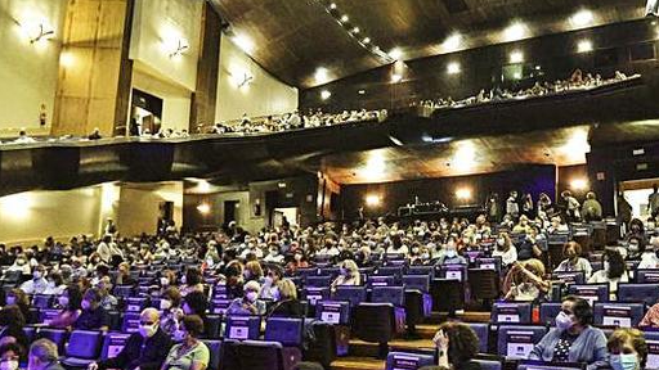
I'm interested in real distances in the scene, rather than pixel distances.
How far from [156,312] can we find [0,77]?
15.3 metres

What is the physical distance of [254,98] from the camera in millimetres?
25281

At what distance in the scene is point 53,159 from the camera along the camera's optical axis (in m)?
16.3

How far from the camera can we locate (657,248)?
6539 millimetres

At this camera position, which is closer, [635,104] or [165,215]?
[635,104]

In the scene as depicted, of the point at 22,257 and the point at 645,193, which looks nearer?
the point at 22,257

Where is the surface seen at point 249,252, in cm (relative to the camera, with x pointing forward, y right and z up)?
(1185, -149, -127)

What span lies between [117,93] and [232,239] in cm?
673

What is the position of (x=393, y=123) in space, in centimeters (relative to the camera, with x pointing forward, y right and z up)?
(1799, 189, 179)

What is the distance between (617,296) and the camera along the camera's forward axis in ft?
16.7

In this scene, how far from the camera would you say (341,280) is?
7.62 meters

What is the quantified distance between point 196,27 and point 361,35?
586cm

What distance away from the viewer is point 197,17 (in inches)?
881

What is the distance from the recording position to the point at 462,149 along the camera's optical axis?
1828 centimetres

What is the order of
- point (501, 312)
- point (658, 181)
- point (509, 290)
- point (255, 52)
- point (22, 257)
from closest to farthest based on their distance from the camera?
1. point (501, 312)
2. point (509, 290)
3. point (22, 257)
4. point (658, 181)
5. point (255, 52)

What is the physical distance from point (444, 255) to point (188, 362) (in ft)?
17.9

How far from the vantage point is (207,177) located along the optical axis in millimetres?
20383

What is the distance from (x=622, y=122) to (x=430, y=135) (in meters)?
5.17

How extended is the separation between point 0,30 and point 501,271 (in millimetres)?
16036

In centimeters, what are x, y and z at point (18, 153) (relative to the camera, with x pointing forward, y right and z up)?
(1544, -738, 77)

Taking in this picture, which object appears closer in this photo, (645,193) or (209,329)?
(209,329)

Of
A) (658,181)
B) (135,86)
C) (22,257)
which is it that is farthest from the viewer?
(135,86)

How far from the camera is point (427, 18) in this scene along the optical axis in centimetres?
2076
